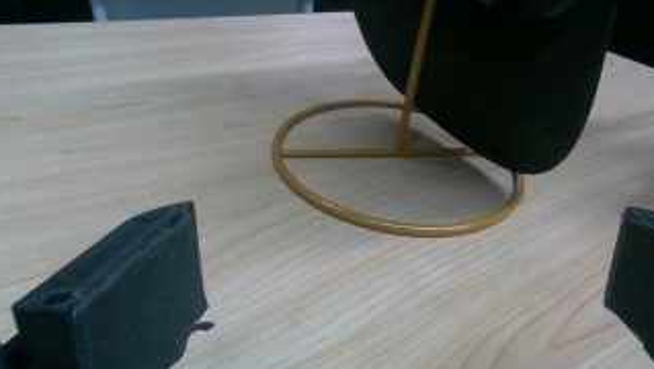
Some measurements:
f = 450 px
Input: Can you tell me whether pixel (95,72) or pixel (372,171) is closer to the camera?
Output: pixel (372,171)
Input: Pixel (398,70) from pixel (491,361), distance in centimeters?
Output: approximately 18.6 centimeters
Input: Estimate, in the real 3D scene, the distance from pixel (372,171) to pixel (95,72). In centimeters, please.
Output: approximately 23.6 centimeters
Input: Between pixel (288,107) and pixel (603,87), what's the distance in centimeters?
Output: approximately 34.1 centimeters
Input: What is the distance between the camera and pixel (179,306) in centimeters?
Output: approximately 8.4 centimeters
